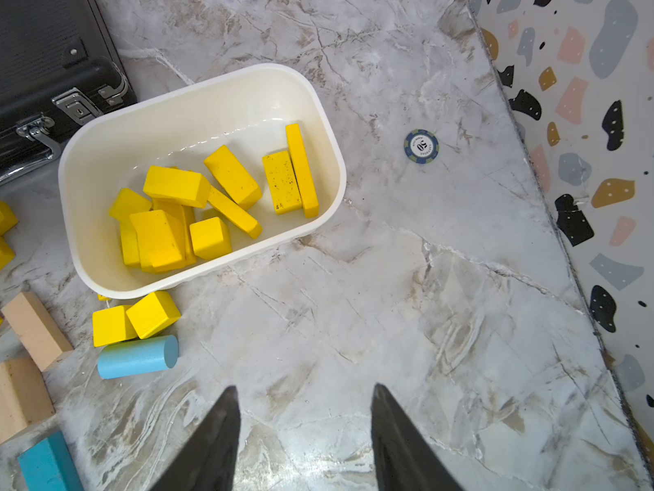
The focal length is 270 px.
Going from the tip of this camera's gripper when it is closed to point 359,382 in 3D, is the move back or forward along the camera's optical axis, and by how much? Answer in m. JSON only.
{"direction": "forward", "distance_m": 0.182}

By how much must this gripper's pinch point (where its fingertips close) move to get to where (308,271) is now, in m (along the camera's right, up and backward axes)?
(-0.014, 0.024, -0.198)

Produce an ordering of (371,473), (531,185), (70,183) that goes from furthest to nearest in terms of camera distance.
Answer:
(531,185), (371,473), (70,183)

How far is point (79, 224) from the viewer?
22.6 cm

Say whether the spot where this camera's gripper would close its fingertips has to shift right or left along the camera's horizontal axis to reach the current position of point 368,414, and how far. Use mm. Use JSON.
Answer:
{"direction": "right", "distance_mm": 47}

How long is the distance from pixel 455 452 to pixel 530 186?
0.909 ft

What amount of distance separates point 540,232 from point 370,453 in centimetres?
28.3

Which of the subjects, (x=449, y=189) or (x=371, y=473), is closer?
(x=371, y=473)

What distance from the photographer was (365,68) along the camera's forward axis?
347mm

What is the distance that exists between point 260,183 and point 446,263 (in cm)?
22.0

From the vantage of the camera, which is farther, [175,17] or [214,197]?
[175,17]

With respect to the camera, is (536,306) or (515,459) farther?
(536,306)

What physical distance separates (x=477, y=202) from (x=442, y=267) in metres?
0.082

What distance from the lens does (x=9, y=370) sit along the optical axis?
0.226 m

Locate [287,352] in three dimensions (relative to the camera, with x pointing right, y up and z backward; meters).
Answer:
(-0.041, -0.100, -0.276)

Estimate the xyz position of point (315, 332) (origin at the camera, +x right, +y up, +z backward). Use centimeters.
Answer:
(-1.3, -8.3, -28.2)

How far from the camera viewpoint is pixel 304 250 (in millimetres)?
297

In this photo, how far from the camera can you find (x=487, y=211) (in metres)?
0.323

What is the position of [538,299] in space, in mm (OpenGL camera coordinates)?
(221, -52, -308)

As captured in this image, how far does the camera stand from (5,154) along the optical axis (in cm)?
26.6

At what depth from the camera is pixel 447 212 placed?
0.319 meters

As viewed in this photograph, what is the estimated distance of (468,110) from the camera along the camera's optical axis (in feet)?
1.136

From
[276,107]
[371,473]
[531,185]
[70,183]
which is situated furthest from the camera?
[531,185]

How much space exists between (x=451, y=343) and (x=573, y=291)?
0.143 meters

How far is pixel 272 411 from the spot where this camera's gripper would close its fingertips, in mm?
203

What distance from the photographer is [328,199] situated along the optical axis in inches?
11.00

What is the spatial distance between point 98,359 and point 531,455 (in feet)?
1.359
